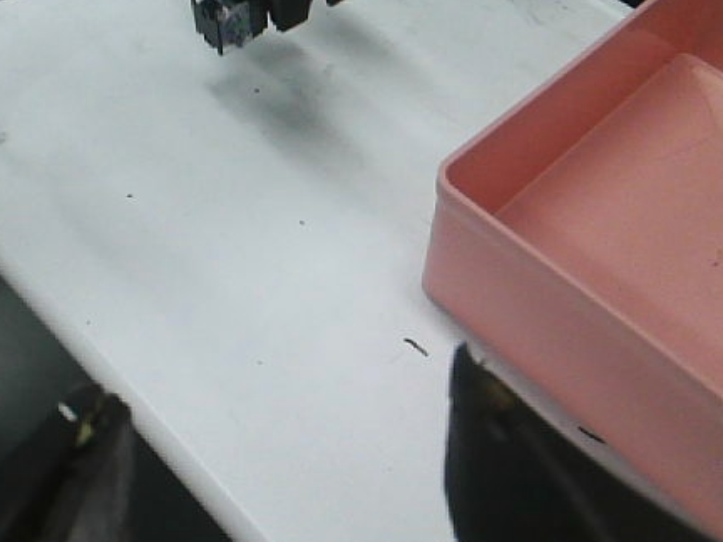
Input: What depth does the camera see the button at (225,10) at? Measure in mm. A rough figure will do.
Output: 492
Input: Work out how much the end effector should move sideways and vertically to point at the button at (225,10). Measure in mm. A rough figure will do.
Output: 32 left, then 11 up
